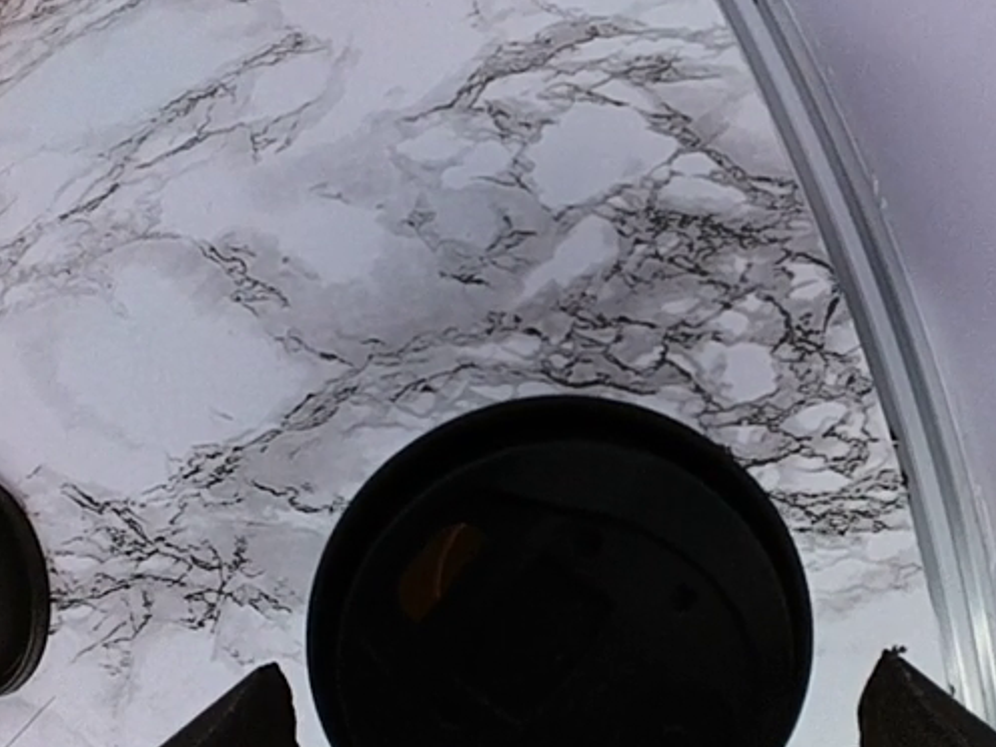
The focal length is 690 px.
Seen from the camera, to align the gripper with the metal rail at pixel x=860, y=271, should I move the metal rail at pixel x=860, y=271 right or left?
left
If a tool sweeps the black lid at pixel x=560, y=619 leftward in the camera image, does the black lid at pixel x=560, y=619 get closer to the metal rail at pixel x=860, y=271?
no
Calling sorted(objects, key=lambda o: o.y) on pixel coordinates with y pointing down, which is last, the metal rail at pixel x=860, y=271 or the black lid at pixel x=560, y=619?
the black lid
To bring the camera into contact with one of the metal rail at pixel x=860, y=271 or the black lid at pixel x=560, y=619, which needs less travel?
the black lid
